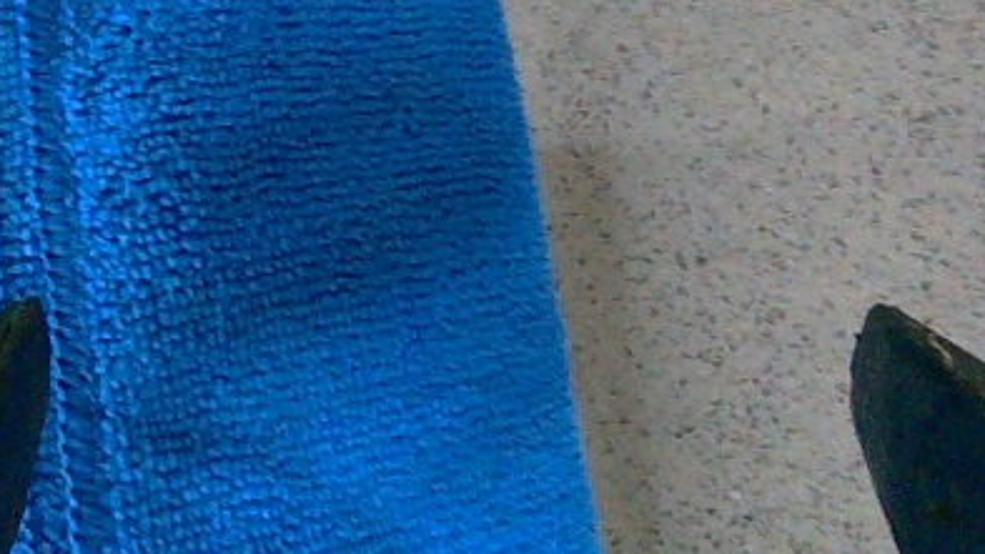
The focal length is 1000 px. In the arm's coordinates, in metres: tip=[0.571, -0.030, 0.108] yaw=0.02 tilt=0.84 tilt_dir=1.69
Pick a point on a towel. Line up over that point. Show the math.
Towel: at (264, 271)
Where the gripper would land: (437, 375)
Gap right in the image ≈ -0.023 m
Gap up in the image ≈ 0.012 m
Image right, in the arm's axes = (cos(yaw), sin(yaw)) = (cos(0.02), sin(0.02)) = (1.000, 0.020)
Image up, in the arm's axes = (-sin(yaw), cos(yaw)) = (-0.020, 1.000)
Move = gap right × image right + gap up × image up = -0.023 × (1.000, 0.020) + 0.012 × (-0.020, 1.000) = (-0.023, 0.012) m
Target = tip + move = (0.571, -0.030) + (-0.023, 0.012) = (0.548, -0.018) m
Length of the move = √((-0.023)² + 0.012²) = 0.026 m
Lined up already (within 0.02 m)? 0.026 ≥ 0.02, so no
